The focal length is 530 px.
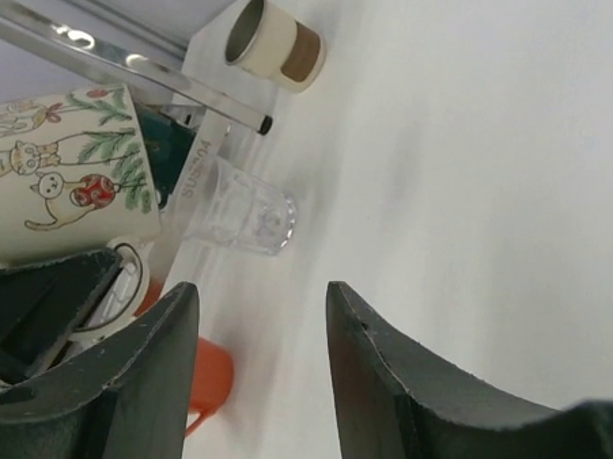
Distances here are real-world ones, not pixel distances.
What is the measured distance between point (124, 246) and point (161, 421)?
0.21 m

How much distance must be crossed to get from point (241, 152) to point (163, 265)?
16.9 cm

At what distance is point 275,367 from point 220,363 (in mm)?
66

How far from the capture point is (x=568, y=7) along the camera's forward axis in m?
0.33

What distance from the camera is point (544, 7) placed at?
34.6 cm

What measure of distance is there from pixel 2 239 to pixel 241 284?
0.982 ft

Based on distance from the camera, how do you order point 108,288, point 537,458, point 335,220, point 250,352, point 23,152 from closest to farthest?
point 537,458, point 23,152, point 108,288, point 335,220, point 250,352

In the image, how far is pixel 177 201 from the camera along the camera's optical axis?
0.56 metres

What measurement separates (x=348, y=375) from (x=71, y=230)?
214 millimetres

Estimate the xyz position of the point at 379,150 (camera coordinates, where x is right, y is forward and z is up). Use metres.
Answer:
(0.058, 0.433, 0.064)

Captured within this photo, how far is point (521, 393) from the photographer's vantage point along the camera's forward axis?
281 mm

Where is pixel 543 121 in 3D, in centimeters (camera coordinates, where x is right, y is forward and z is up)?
(13.9, 32.1, 6.4)

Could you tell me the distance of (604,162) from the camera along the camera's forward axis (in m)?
0.28

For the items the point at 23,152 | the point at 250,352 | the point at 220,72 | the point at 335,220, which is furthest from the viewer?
the point at 220,72

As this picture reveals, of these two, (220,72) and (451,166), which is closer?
(451,166)

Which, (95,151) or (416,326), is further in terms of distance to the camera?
(416,326)

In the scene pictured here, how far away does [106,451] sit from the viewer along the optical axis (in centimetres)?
6.4

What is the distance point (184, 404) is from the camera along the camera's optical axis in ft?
0.40

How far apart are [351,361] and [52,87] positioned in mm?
912

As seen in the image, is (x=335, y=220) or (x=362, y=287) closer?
(x=362, y=287)

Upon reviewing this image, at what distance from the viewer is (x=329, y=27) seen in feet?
1.85

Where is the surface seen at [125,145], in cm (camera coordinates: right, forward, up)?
(-9.6, 27.7, 4.4)

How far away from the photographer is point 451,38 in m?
0.41
